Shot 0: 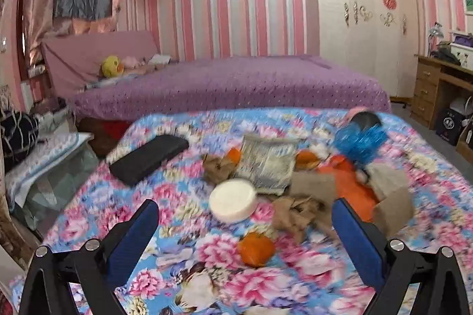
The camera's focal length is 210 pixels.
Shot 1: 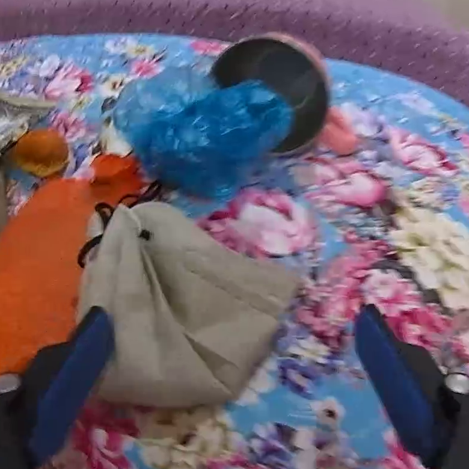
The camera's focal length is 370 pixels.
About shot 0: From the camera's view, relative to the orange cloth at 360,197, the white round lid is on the left.
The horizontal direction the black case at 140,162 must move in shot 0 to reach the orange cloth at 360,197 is right.
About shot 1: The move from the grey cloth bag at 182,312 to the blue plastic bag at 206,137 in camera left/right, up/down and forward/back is 0.01 meters to the right, 0.07 meters up and 0.04 meters forward.
